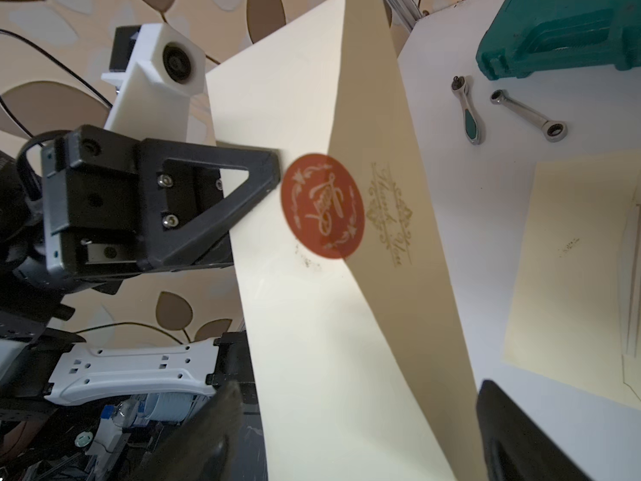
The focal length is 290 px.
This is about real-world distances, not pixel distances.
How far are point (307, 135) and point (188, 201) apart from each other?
8.7cm

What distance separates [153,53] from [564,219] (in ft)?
1.22

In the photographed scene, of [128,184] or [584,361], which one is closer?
[128,184]

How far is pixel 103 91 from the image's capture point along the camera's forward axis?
1.809 feet

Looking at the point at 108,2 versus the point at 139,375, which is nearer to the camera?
the point at 139,375

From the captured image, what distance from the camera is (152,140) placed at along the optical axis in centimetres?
17.7

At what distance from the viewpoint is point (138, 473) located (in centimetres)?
7.0

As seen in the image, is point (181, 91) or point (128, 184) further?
point (181, 91)

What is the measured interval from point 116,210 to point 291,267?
0.358 ft

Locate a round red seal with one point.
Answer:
[322,206]

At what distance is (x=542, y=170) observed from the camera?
0.993 feet

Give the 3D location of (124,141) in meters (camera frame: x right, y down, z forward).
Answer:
(-0.109, -0.053, 0.178)

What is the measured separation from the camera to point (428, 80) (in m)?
0.54

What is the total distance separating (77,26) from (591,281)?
77.9cm

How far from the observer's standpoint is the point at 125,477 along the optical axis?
0.07 metres

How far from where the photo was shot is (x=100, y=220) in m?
0.17

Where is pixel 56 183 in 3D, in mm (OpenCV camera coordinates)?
(-135, -28, 168)

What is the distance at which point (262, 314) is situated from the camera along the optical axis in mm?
153
